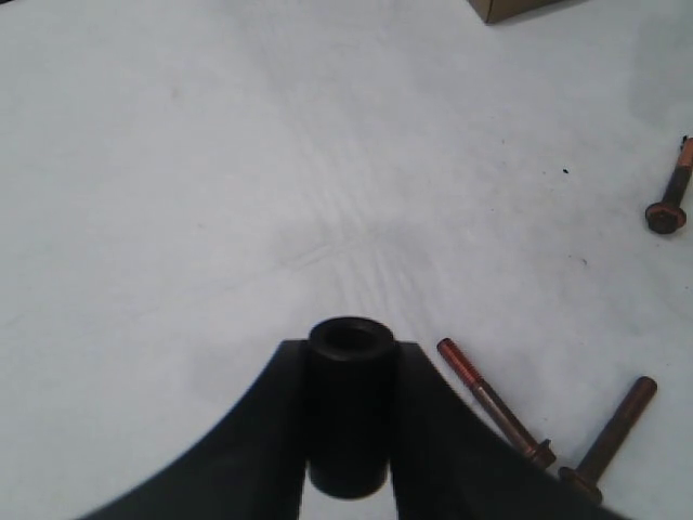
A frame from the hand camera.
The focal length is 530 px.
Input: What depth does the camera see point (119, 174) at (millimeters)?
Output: 342
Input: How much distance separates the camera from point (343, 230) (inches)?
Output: 12.5
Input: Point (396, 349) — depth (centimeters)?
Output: 11.0
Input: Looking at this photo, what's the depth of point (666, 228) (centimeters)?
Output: 30.7
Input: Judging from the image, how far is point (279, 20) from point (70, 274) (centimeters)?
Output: 23.4
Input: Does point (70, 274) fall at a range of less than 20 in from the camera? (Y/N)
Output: Y.
